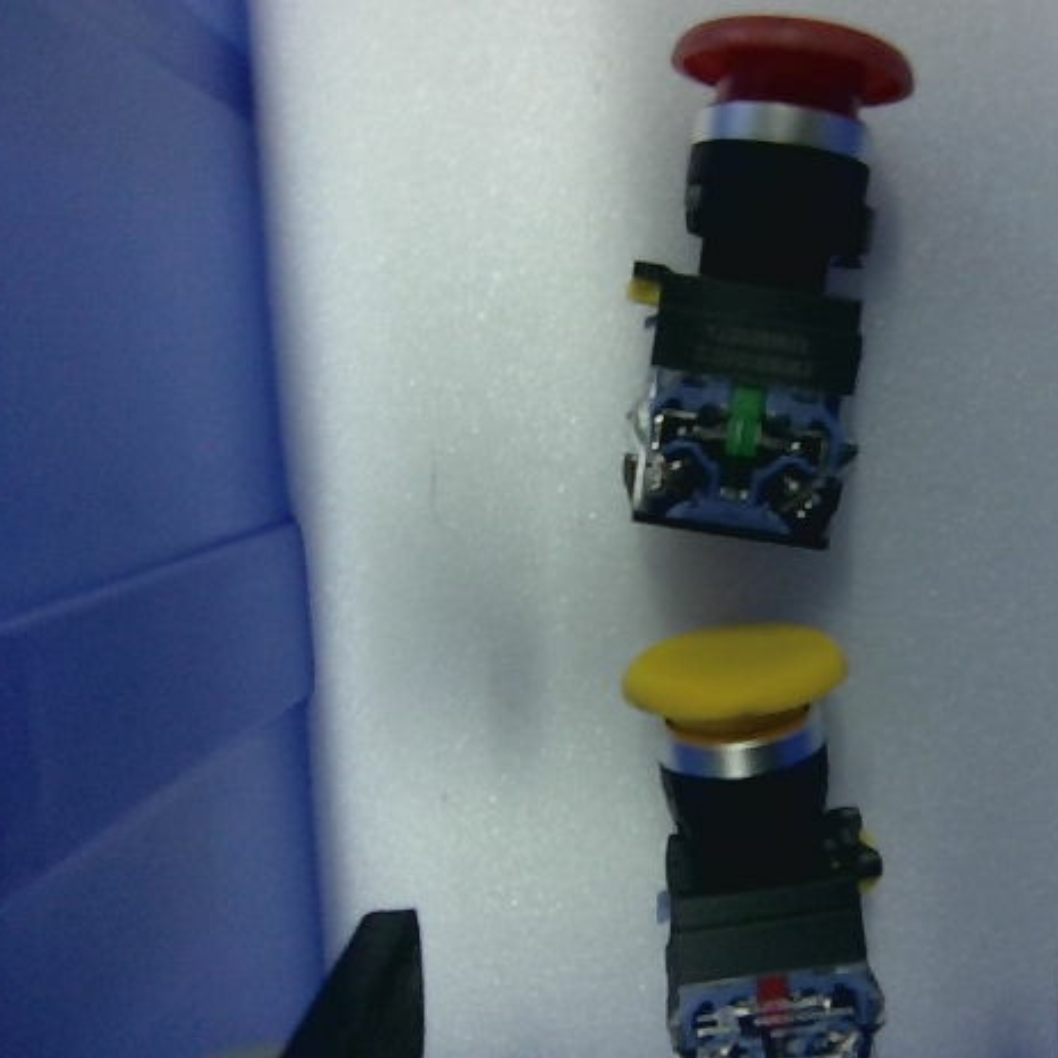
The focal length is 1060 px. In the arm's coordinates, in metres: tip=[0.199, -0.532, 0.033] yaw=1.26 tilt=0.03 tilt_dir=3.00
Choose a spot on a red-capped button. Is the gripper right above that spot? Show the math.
Red-capped button: at (769, 58)
Where the gripper would land: (745, 873)
Offset right in the image ≈ 0.005 m
Offset up in the image ≈ 0.130 m
Image right, in the arm's axes = (cos(yaw), sin(yaw)) = (cos(1.26), sin(1.26)) = (0.306, 0.952)
Image up, in the arm's axes = (-sin(yaw), cos(yaw)) = (-0.952, 0.306)
Move = offset right · image right + offset up · image up = 0.005 · (0.306, 0.952) + 0.130 · (-0.952, 0.306) = (-0.122, 0.045) m
Target = tip + move = (0.199, -0.532) + (-0.122, 0.045) = (0.077, -0.487) m
Length of the move = √((-0.122)² + 0.045²) = 0.130 m
Lined up (within 0.02 m)? 0.130 ≥ 0.02, so no
